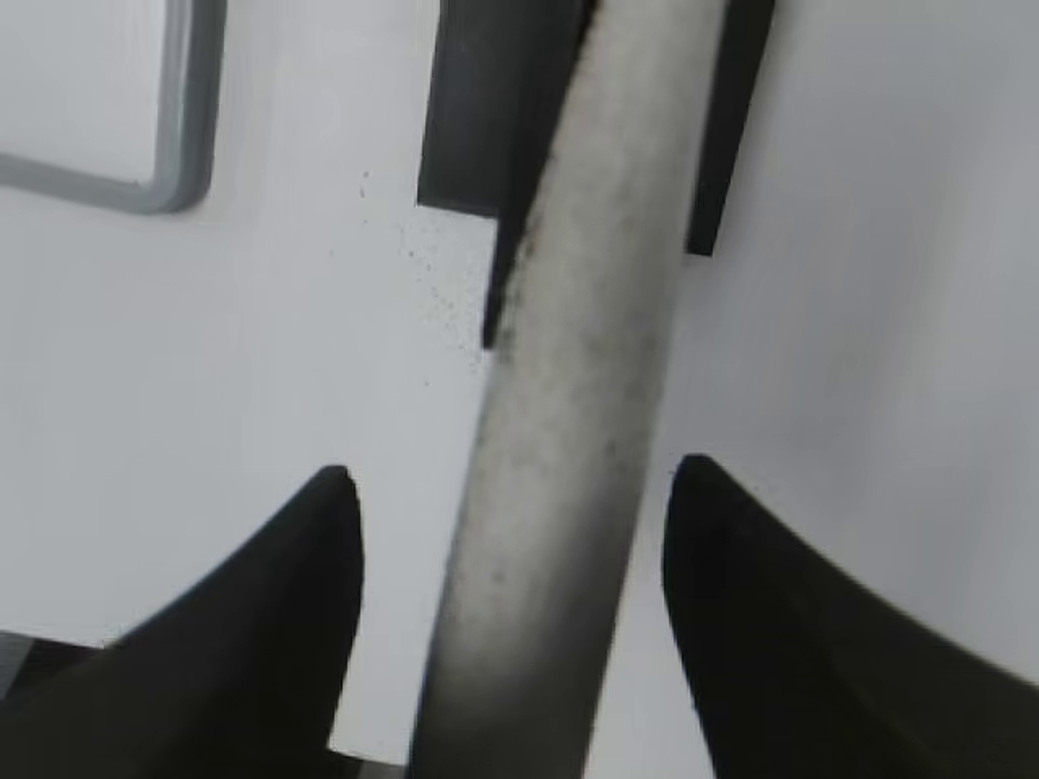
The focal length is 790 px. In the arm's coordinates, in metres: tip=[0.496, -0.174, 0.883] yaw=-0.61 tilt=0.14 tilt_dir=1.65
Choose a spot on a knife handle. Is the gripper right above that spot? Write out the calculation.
Knife handle: pixel (569, 422)
Where the gripper would land: (514, 526)
Gap right in the picture: about 0.007 m
Gap up in the picture: about 0.033 m
Picture right, in the arm's axes = (cos(yaw), sin(yaw)) = (cos(-0.61), sin(-0.61)) = (0.820, -0.573)
Picture up, in the arm's axes = (-sin(yaw), cos(yaw)) = (0.573, 0.820)
Move = gap right * picture right + gap up * picture up = 0.007 * (0.820, -0.573) + 0.033 * (0.573, 0.820) = (0.025, 0.023) m
Target = tip + move = (0.496, -0.174) + (0.025, 0.023) = (0.521, -0.151) m
Length of the move = sqrt(0.025^2 + 0.023^2) = 0.034 m
Lined up (within 0.02 m)? 0.034 >= 0.02, so no
